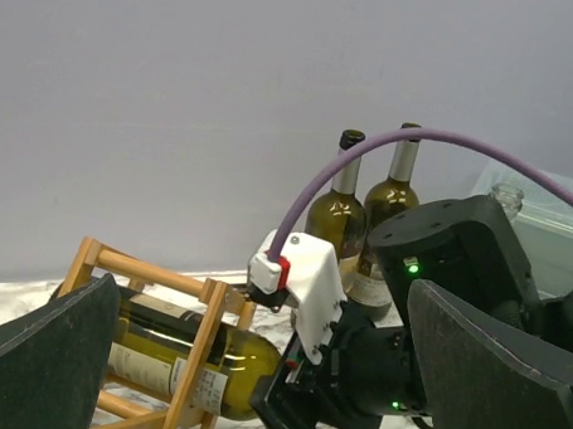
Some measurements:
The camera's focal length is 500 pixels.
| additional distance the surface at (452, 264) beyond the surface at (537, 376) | 17.1 cm. |
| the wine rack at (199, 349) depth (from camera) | 36.4 cm. |
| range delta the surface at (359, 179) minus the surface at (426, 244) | 52.7 cm. |
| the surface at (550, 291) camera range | 64.1 cm. |
